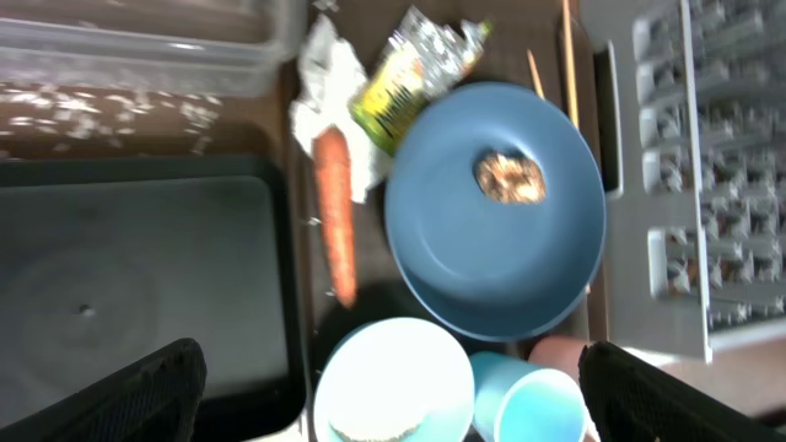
The sideways and vertical offset from the gripper's axis to the light-blue cup at pixel (528, 394) is 10.6cm to the right and 19.2cm down.
The distance from the fingertips to the carrot at pixel (332, 151) is 21.6cm.
The left-right offset of the black tray at pixel (145, 240) with respect to the end effector is 17.1cm to the left.
